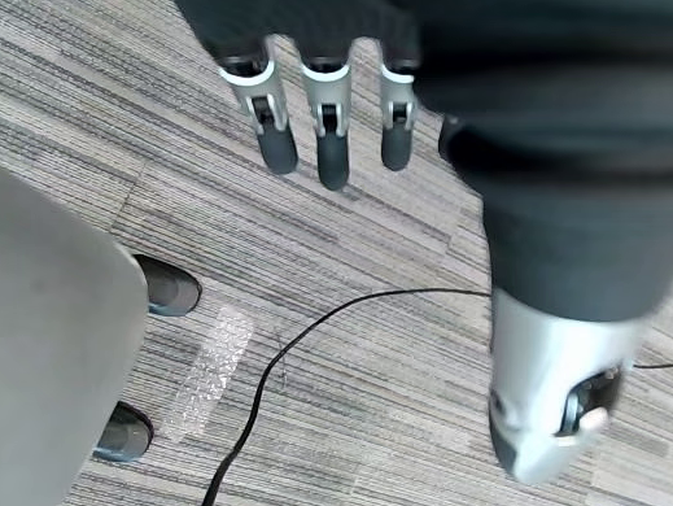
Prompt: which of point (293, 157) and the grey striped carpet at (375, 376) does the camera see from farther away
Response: the grey striped carpet at (375, 376)

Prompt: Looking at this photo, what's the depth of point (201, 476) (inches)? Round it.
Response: 23 in

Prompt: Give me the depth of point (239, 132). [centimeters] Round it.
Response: 59 cm

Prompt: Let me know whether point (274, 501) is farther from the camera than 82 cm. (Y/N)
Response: N

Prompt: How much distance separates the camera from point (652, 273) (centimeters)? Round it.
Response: 7 cm

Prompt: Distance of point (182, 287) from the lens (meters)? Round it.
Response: 0.57 m

